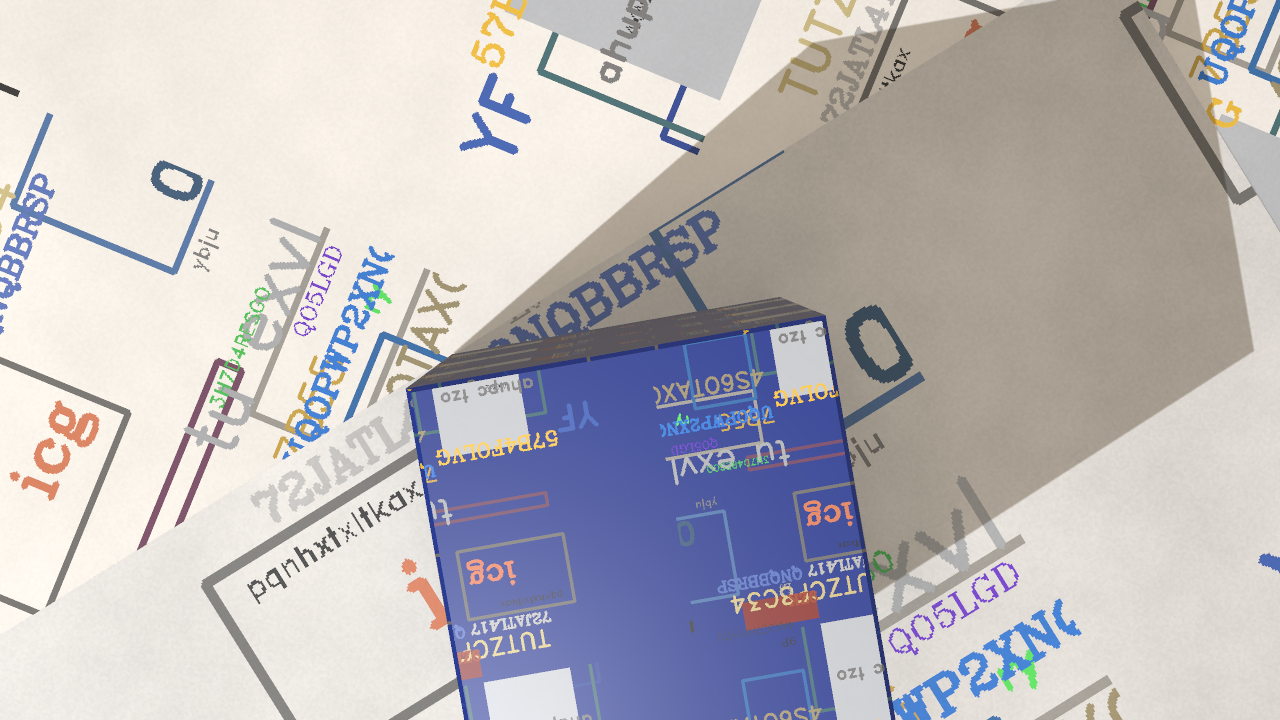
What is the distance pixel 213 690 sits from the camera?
2.789 ft

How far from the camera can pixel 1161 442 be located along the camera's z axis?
2.787ft

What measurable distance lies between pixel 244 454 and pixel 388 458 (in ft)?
0.102

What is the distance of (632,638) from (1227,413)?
0.230 metres

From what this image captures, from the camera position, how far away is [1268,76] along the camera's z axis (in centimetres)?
84.7

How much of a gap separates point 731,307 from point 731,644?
176mm

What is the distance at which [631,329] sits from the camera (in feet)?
2.594

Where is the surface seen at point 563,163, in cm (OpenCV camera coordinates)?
(-1.6, -4.2, 84.7)

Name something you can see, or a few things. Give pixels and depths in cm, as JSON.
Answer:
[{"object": "box", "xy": [652, 523], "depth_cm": 66.1}]

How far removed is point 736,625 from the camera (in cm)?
66.2

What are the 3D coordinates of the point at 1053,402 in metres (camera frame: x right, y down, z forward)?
(0.089, 0.009, 0.849)

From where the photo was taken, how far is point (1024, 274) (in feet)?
2.783

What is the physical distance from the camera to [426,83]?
84.6 centimetres

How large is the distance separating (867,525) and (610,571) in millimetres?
196

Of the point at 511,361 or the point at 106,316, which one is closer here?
the point at 511,361

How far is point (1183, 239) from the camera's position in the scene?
848 millimetres

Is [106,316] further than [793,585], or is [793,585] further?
[106,316]

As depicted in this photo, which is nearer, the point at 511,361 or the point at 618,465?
the point at 618,465
